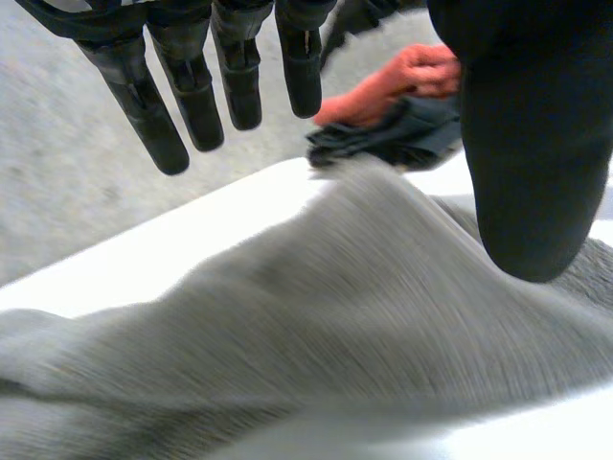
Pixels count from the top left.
The distance from the camera to pixel column 421, row 23 is 151 cm.
For pixel column 405, row 117 versus pixel column 286, row 140, closer to the camera is pixel column 405, row 117.
The range from the camera to pixel column 79, row 262 is 56 cm.
The distance from the camera to the orange cloth at column 402, row 81 is 49 cm.
From the lens, pixel column 203, row 213 is about 64 cm away.
Between pixel column 442, row 95 and pixel column 111, row 218, the one more in the foreground is pixel column 442, row 95.
Measured in 3D, the distance from the orange cloth at column 402, row 81 to pixel column 405, row 117 is 5 cm.
